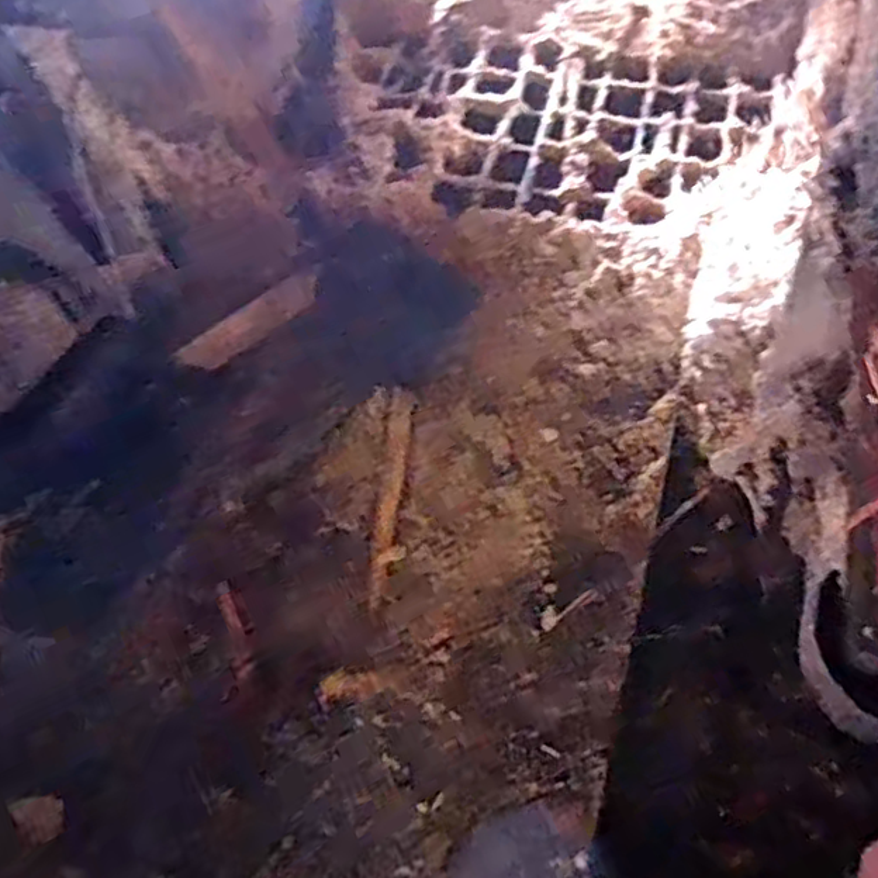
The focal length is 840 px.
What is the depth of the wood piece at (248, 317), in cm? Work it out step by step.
Opposite edges: (178, 365), (319, 271)
True size ≈ 29.8 cm
Apparent size = √((319 - 178)² + (365 - 271)²) = 169 px
Depth = focal length · true size / apparent size = 840 · 29.8 / 169 = 148.1 cm
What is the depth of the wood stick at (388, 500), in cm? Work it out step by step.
Opposite edges: (405, 390), (375, 612)
True size ≈ 37.2 cm
Apparent size = √((405 - 375)² + (612 - 390)²) = 224 px
Depth = focal length · true size / apparent size = 840 · 37.2 / 224 = 139.5 cm
